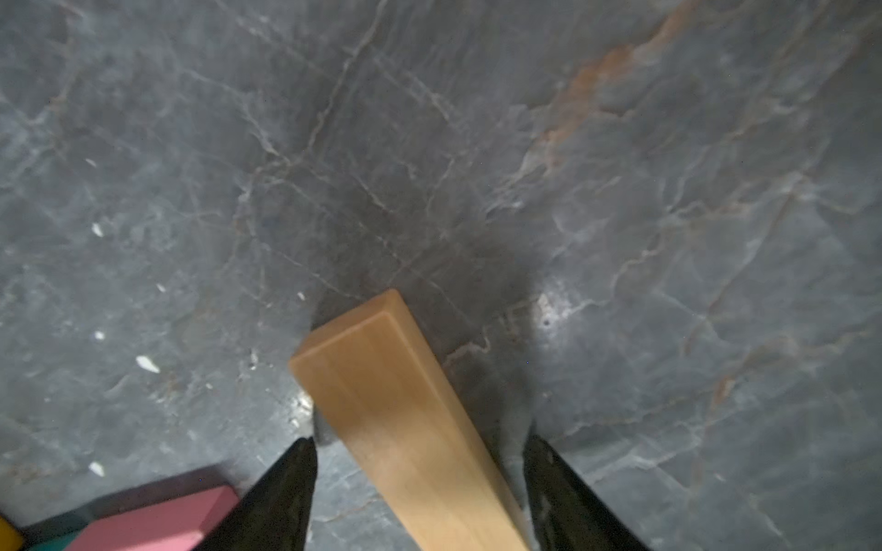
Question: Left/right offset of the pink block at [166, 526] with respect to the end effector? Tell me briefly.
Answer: Taken left-right from the claw, the pink block at [166, 526] is located 0.085 metres left.

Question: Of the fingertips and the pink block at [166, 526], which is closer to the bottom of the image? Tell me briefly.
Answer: The pink block at [166, 526] is closer to the bottom edge than the fingertips.

